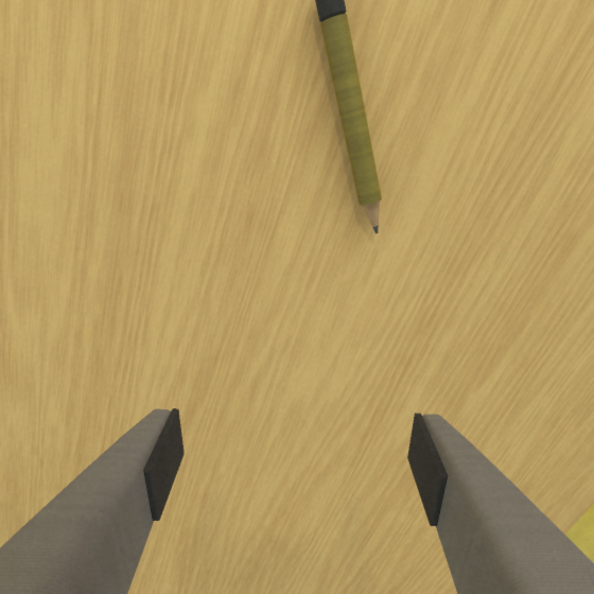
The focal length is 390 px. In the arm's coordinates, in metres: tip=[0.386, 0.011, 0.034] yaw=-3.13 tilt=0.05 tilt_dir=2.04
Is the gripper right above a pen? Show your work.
Pen: at (350, 104)
Where the gripper would land: (294, 301)
Error right in the picture: about 0.020 m
Error up in the picture: about 0.088 m
Picture right, in the arm's axes = (cos(yaw), sin(yaw)) = (cos(-3.13), sin(-3.13)) = (-1.000, -0.012)
Picture up, in the arm's axes = (-sin(yaw), cos(yaw)) = (0.012, -1.000)
Move = error right * picture right + error up * picture up = 0.020 * (-1.000, -0.012) + 0.088 * (0.012, -1.000) = (-0.019, -0.088) m
New position = tip + move = (0.386, 0.011) + (-0.019, -0.088) = (0.367, -0.077) m
Distance to move = sqrt((-0.019)^2 + (-0.088)^2) = 0.090 m
Lined up (within 0.02 m)? 0.090 >= 0.02, so no
